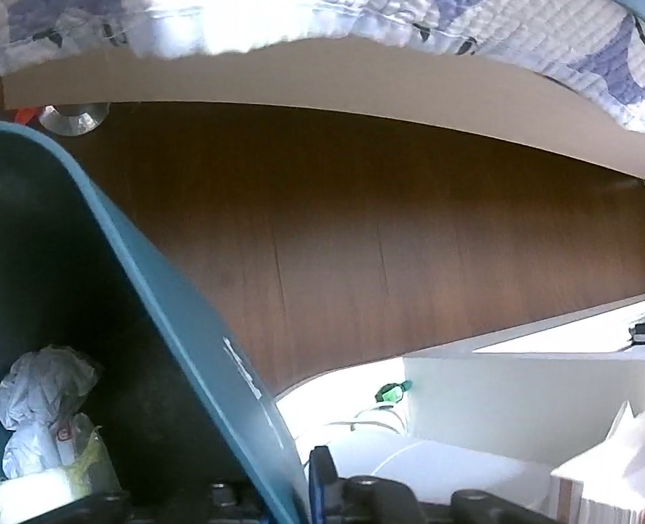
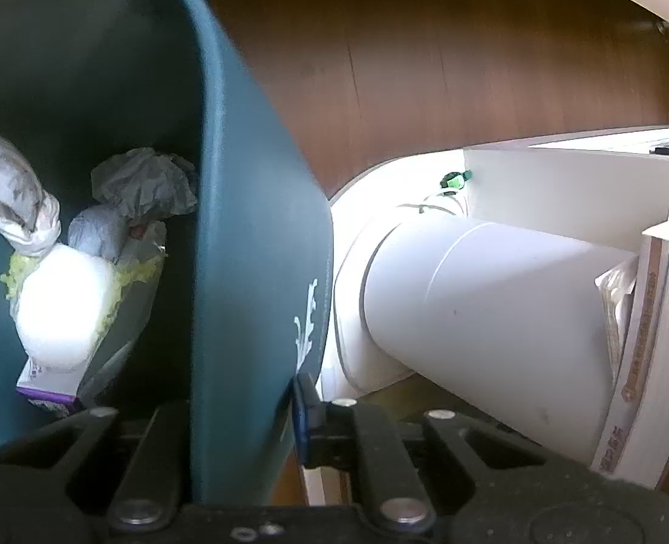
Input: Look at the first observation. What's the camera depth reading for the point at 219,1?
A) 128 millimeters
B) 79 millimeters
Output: A)
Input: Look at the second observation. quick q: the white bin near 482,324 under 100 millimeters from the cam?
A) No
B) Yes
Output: A)
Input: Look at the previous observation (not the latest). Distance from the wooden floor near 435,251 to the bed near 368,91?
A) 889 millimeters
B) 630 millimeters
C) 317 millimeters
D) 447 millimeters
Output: C)
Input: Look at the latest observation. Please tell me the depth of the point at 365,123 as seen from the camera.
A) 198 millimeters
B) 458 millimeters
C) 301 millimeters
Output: B)
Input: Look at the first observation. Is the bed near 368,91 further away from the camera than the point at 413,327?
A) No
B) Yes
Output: A)
